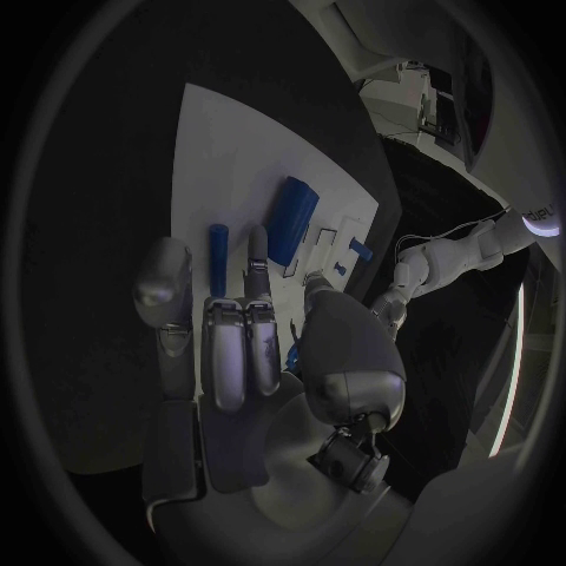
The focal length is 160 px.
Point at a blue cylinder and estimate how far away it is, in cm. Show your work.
Position in the image: (291, 215)
Endpoints: (271, 215), (306, 229)
Span in the image = √((306 − 271)² + (229 − 215)²) = 38 px
True span ≈ 3.3 cm
Distance from the camera = focal length × true span ÷ span in the image = 160 × 3.3 ÷ 38 = 13.9 cm
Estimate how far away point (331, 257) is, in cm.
25.6
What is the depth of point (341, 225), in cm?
23.4
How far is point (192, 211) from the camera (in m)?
0.100
